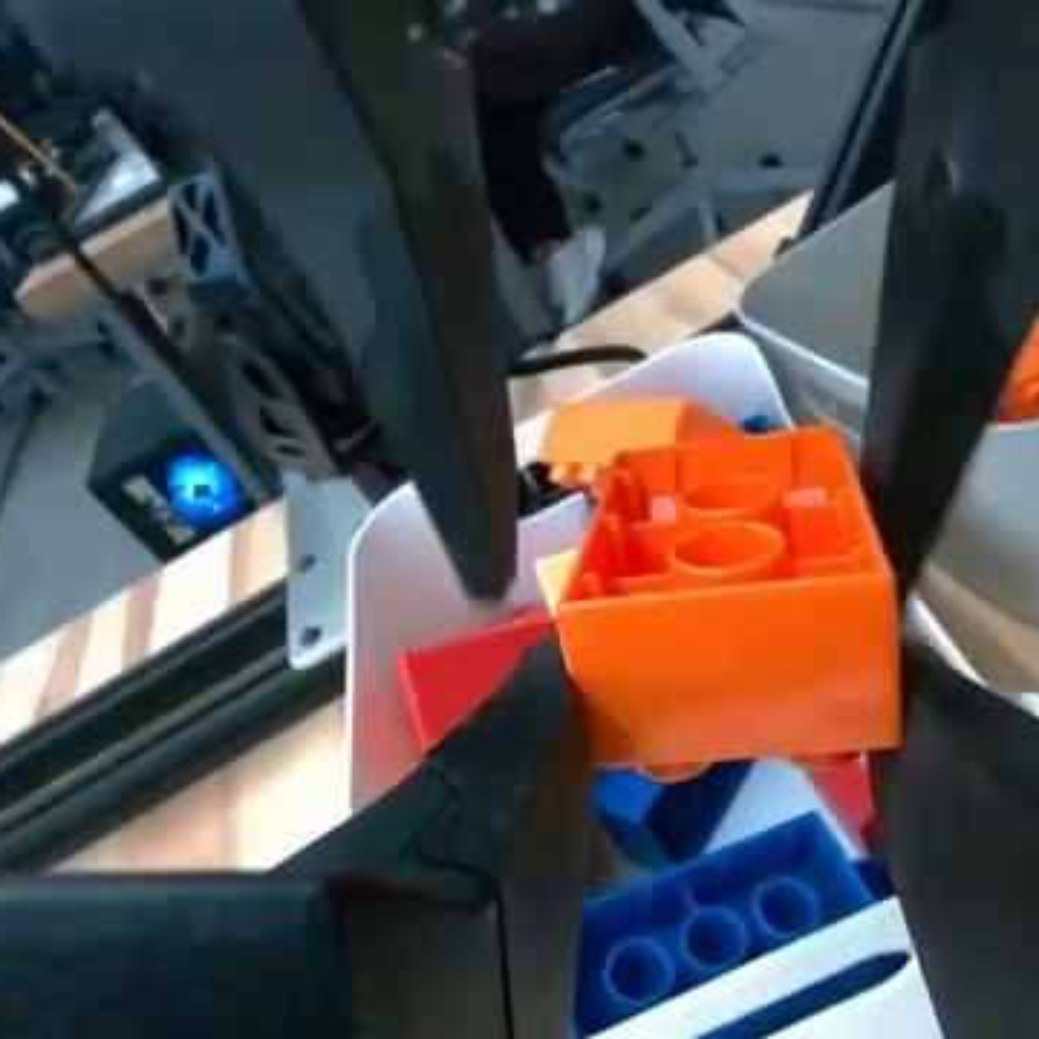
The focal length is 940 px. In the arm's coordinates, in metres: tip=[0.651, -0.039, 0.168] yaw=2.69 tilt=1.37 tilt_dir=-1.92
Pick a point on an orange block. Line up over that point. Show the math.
Orange block: pixel (728, 607)
Where the gripper would land: (724, 691)
Gap right in the picture ≈ 0.008 m
Gap up in the picture ≈ -0.012 m (as if seen from straight overhead; perspective puts the point's pixel above the landing spot)
Picture right, in the arm's axes = (cos(yaw), sin(yaw)) = (cos(2.69), sin(2.69)) = (-0.900, 0.436)
Picture up, in the arm's axes = (-sin(yaw), cos(yaw)) = (-0.436, -0.900)
Move = gap right * picture right + gap up * picture up = 0.008 * (-0.900, 0.436) + (-0.012) * (-0.436, -0.900) = (-0.002, 0.014) m
Goal = tip + move = (0.651, -0.039) + (-0.002, 0.014) = (0.649, -0.025) m
Length of the move = sqrt((-0.002)^2 + 0.014^2) = 0.014 m
Lined up already (within 0.02 m)? 0.014 < 0.02, so yes
